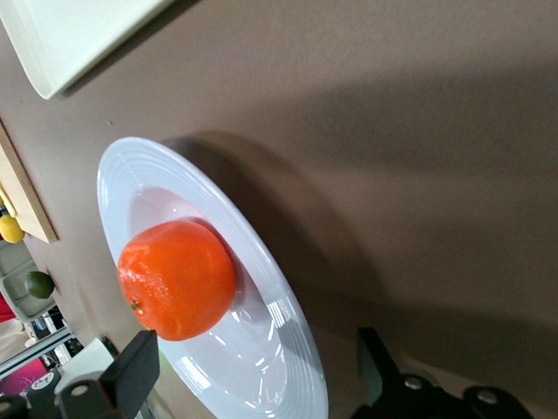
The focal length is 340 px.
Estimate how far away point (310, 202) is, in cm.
15.5
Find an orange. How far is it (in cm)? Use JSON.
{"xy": [177, 279], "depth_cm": 17.7}
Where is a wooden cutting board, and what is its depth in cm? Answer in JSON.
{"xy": [31, 217], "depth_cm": 65.6}
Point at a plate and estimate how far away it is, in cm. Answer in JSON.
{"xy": [255, 366], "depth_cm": 22.4}
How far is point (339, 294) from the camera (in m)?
0.165
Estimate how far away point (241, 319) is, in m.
0.220
